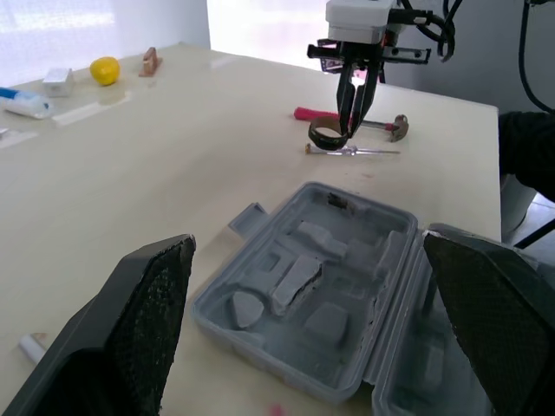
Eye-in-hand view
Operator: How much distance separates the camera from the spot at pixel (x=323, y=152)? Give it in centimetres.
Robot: Looks like 44.3 centimeters.
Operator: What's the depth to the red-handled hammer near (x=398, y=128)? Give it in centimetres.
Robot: Roughly 49.3 centimeters from the viewpoint.
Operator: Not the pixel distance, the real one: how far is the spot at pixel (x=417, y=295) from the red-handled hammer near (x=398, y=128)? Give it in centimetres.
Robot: I'd say 31.4 centimeters.
